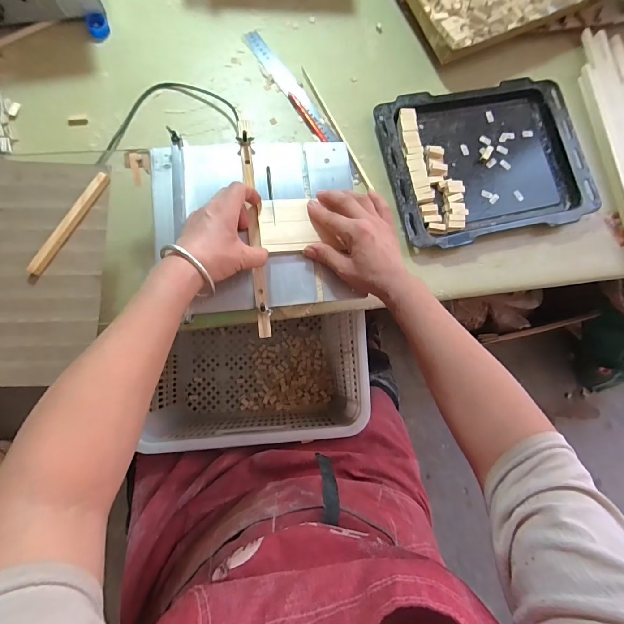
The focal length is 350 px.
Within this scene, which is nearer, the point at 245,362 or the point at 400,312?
the point at 400,312

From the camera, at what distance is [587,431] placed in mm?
1312

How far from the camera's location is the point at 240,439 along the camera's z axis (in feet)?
2.004

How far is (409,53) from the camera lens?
638 millimetres

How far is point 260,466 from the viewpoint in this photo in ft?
1.848

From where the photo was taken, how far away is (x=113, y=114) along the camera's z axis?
0.567m

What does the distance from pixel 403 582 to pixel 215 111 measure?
0.663 meters

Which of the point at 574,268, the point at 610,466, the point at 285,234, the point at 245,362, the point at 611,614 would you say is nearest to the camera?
the point at 611,614

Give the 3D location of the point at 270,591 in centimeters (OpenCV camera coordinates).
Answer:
(-3.0, 20.0, 25.2)

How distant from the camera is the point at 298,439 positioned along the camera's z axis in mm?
616

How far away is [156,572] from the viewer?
440 mm

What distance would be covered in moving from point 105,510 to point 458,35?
819 mm

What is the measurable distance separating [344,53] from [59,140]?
19.60 inches

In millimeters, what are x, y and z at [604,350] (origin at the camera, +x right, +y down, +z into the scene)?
(966, 129, 1157)

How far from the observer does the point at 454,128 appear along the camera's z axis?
0.629 meters

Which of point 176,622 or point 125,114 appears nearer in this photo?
point 176,622

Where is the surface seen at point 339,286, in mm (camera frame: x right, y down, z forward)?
(38, -34, 475)

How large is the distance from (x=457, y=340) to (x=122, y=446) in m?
0.323

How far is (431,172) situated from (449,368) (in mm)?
383

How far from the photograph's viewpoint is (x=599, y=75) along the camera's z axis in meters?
0.654

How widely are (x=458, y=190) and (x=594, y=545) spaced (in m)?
0.507

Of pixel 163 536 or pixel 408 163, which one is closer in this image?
pixel 163 536

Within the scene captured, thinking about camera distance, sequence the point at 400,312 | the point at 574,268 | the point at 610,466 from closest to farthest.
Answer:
1. the point at 400,312
2. the point at 574,268
3. the point at 610,466
